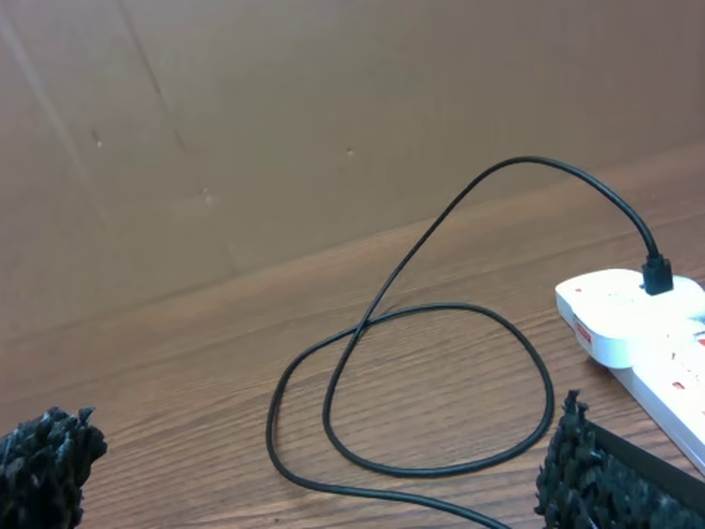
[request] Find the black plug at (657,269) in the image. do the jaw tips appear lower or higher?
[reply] Lower.
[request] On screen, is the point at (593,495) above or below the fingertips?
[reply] Below.
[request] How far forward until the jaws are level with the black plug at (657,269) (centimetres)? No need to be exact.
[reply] Roughly 17 centimetres.
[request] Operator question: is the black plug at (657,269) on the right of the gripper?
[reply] Yep
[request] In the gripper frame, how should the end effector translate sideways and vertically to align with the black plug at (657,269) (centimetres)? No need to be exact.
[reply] Right: 18 centimetres, down: 4 centimetres.
